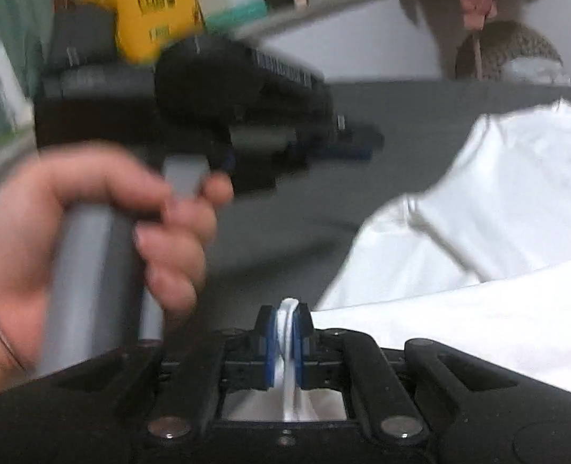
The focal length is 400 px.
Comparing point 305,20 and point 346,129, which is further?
point 305,20

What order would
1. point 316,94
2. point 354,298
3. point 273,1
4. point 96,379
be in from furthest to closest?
point 273,1
point 354,298
point 316,94
point 96,379

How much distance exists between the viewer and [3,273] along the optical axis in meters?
0.132

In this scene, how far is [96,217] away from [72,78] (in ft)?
0.199

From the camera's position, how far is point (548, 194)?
29.2cm

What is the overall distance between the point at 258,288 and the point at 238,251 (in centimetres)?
5.5

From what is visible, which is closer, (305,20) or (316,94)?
(316,94)

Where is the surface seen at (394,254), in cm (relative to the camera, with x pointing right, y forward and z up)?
(8.2, 29.0, -1.7)

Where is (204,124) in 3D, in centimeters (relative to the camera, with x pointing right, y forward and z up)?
(-3.7, 17.2, 4.8)

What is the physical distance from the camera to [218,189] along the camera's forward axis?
0.184m

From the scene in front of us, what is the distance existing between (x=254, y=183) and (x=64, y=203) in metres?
0.110

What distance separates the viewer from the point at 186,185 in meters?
0.171

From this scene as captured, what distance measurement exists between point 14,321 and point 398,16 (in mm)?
1252

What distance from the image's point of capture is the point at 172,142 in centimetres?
17.0

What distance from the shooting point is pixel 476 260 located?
10.21 inches

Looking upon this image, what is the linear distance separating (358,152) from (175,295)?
12.8 cm

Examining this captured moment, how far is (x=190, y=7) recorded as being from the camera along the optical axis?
0.914m

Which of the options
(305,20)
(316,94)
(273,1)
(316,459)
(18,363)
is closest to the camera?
(316,459)

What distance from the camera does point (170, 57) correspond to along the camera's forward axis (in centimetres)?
14.5

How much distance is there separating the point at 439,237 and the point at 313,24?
0.739 meters

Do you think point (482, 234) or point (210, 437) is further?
point (482, 234)

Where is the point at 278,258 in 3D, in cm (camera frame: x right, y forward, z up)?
(-0.6, 33.4, -2.2)

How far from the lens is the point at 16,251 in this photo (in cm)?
13.3
